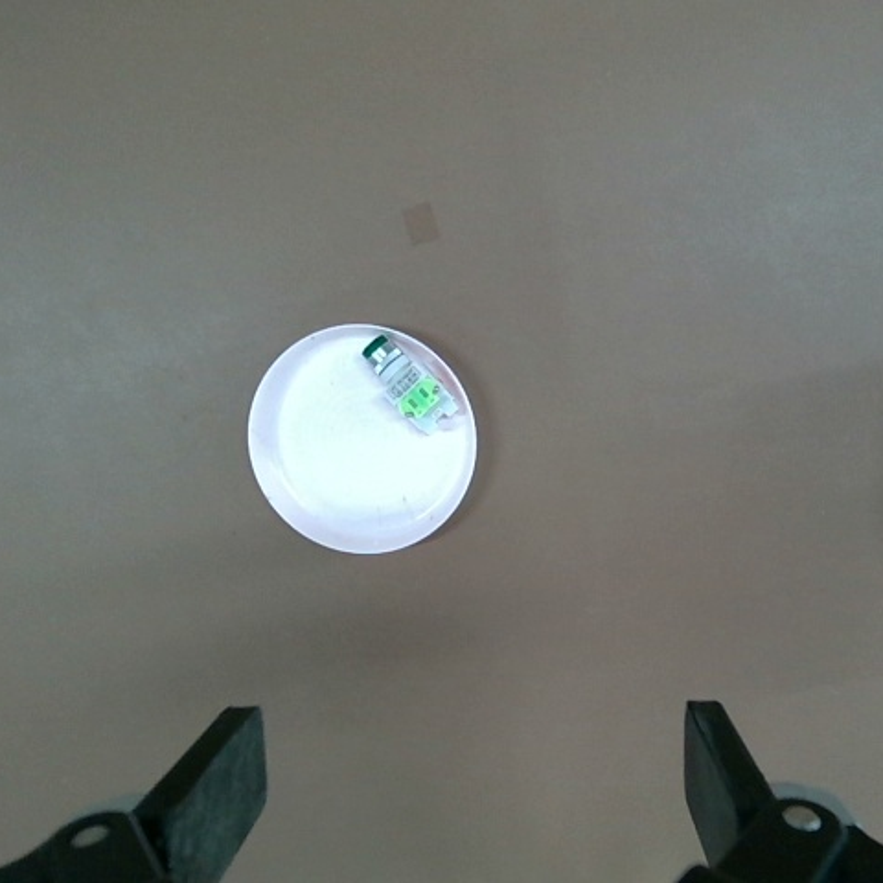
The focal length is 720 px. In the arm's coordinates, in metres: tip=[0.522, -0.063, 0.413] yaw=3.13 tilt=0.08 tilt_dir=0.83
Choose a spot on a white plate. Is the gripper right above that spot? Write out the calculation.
White plate: pixel (354, 477)
Going straight down, the gripper lands at: (541, 448)
Gap right in the picture ≈ -0.155 m
Gap up in the picture ≈ -0.022 m
Picture right, in the arm's axes = (cos(yaw), sin(yaw)) = (cos(3.13), sin(3.13)) = (-1.000, 0.012)
Picture up, in the arm's axes = (-sin(yaw), cos(yaw)) = (-0.012, -1.000)
Move = gap right * picture right + gap up * picture up = -0.155 * (-1.000, 0.012) + (-0.022) * (-0.012, -1.000) = (0.155, 0.020) m
New position = tip + move = (0.522, -0.063) + (0.155, 0.020) = (0.677, -0.043) m
Distance to move = sqrt(0.155^2 + 0.020^2) = 0.156 m
Lined up (within 0.02 m)? 0.156 >= 0.02, so no
